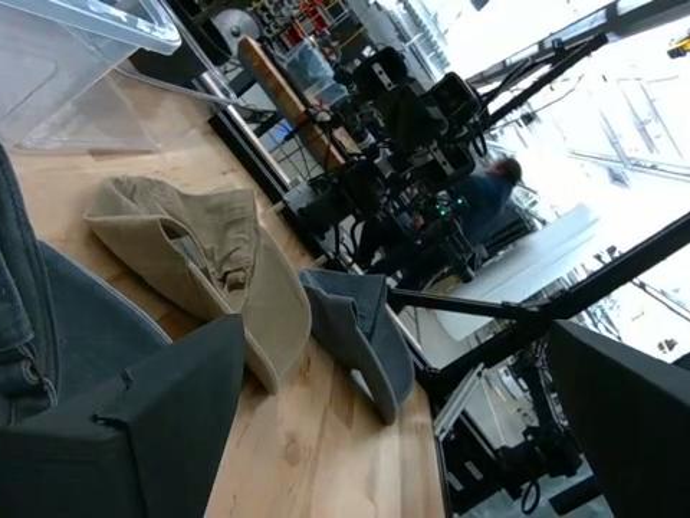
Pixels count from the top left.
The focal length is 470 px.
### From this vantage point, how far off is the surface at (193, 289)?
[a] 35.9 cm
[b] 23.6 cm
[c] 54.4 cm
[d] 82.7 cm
a

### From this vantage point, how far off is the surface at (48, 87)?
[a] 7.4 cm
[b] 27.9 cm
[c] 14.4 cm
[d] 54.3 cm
b

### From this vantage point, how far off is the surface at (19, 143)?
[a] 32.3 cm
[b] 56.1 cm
a

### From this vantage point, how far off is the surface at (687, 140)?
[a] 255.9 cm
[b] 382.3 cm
b

